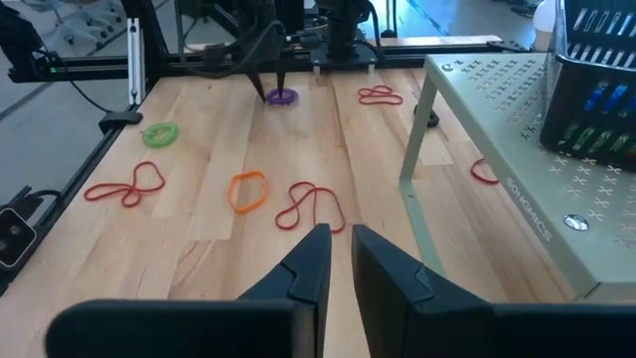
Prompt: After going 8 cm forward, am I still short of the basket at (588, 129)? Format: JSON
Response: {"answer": false}

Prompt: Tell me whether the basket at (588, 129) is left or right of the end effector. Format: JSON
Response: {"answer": "right"}

